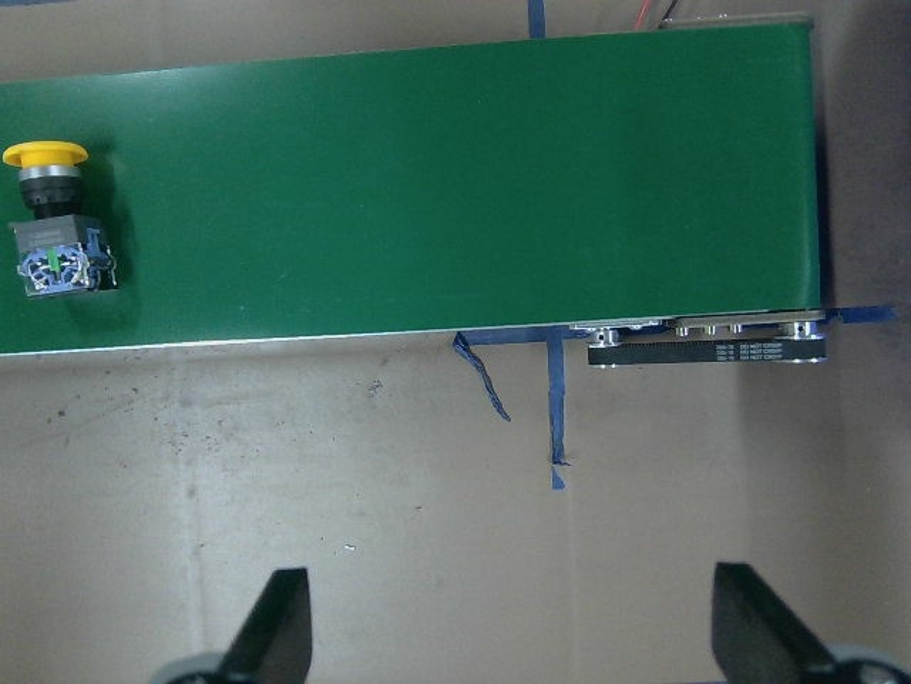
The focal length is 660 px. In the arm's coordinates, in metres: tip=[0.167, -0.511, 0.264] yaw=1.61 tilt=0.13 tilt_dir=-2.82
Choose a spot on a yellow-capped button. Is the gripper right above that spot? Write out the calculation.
Yellow-capped button: pixel (43, 153)
Going straight down, the gripper lands at: (494, 437)
Offset right in the image: about -0.234 m
Offset up in the image: about 0.163 m
Image right, in the arm's axes = (cos(yaw), sin(yaw)) = (cos(1.61), sin(1.61)) = (-0.039, 0.999)
Image up, in the arm's axes = (-sin(yaw), cos(yaw)) = (-0.999, -0.039)
Move = offset right * image right + offset up * image up = -0.234 * (-0.039, 0.999) + 0.163 * (-0.999, -0.039) = (-0.154, -0.240) m
Target = tip + move = (0.167, -0.511) + (-0.154, -0.240) = (0.013, -0.751) m
Distance to move = sqrt((-0.154)^2 + (-0.240)^2) = 0.285 m
Lined up (within 0.02 m)? 0.285 >= 0.02, so no
